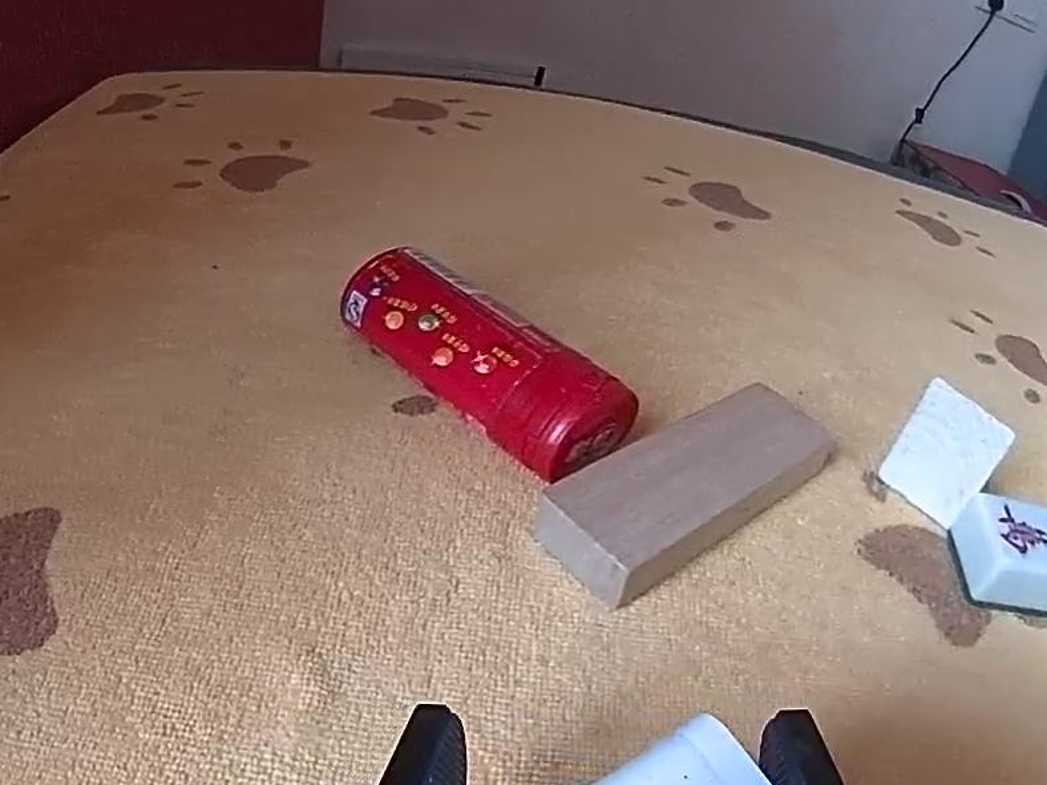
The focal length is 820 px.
How far apart are the wooden block at x=623, y=521 and the red can at x=542, y=401 in real space, point to point? No need to be exact.

3cm.

How far off is the red can at x=542, y=401 from whoever took this picture? No need to be exact.

19cm.

Planning a pinch grasp: is the red can at x=542, y=401 narrower than the 5.8cm finger gap?

Yes.

How far off is the wooden block at x=623, y=521 from whoever took this picture? No need to be exact.

19cm.

